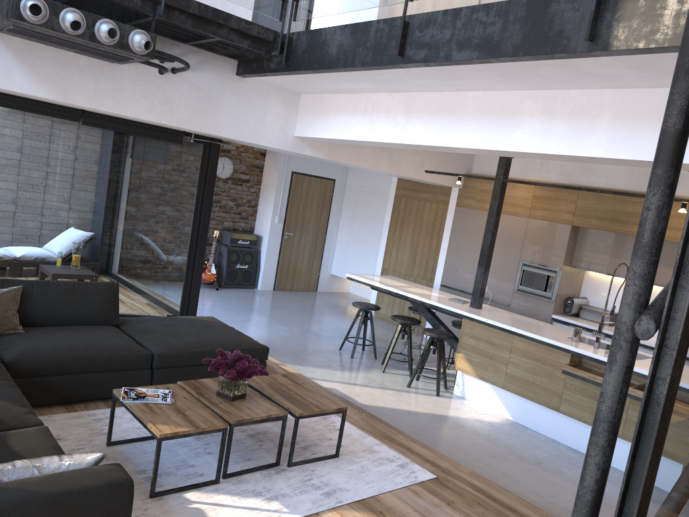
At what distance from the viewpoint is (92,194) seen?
6.08 metres

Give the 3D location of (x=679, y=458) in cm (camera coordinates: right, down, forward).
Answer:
(36, 20, 63)

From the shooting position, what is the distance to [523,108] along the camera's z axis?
438 cm

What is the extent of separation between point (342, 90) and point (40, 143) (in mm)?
2977

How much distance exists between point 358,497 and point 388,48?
304 cm

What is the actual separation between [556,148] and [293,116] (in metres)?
3.13

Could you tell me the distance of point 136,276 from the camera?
6400 mm

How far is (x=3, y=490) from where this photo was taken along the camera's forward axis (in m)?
1.92

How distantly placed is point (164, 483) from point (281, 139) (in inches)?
160

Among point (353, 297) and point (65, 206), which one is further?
point (353, 297)

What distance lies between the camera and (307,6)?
16.5ft

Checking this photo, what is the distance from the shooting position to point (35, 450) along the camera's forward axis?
2617 millimetres

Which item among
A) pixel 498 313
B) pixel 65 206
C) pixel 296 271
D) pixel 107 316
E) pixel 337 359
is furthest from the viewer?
pixel 296 271

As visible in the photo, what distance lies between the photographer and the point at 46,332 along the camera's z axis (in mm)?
4246

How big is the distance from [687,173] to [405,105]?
342cm

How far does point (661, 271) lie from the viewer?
6.65 m

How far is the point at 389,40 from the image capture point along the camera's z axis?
4301 mm

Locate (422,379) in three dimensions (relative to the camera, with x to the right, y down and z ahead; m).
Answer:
(0.88, 1.26, 6.73)

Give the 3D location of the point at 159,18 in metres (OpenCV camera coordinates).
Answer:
(-1.45, -1.95, 4.67)

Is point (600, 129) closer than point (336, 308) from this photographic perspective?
Yes

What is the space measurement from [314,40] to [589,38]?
98.0 inches

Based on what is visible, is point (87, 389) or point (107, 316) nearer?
point (87, 389)

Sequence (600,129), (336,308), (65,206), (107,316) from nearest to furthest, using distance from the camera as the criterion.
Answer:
(600,129) < (107,316) < (65,206) < (336,308)
